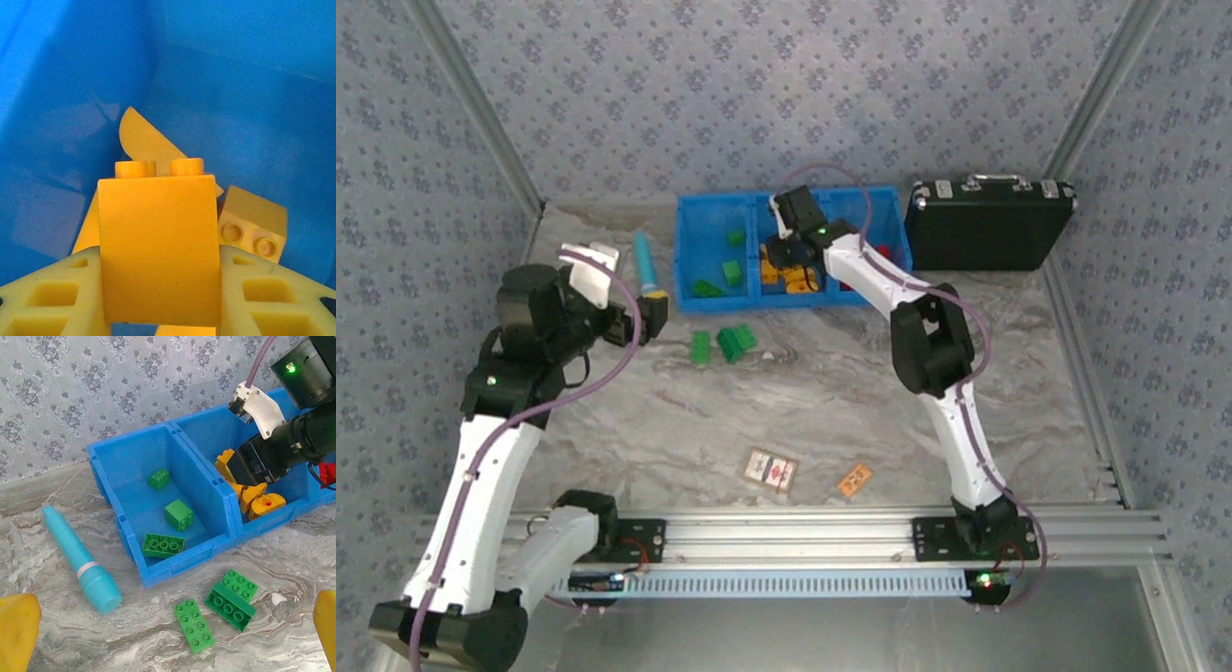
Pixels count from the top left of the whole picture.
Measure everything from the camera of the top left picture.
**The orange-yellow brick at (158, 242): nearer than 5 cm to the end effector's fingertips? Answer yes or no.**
Yes.

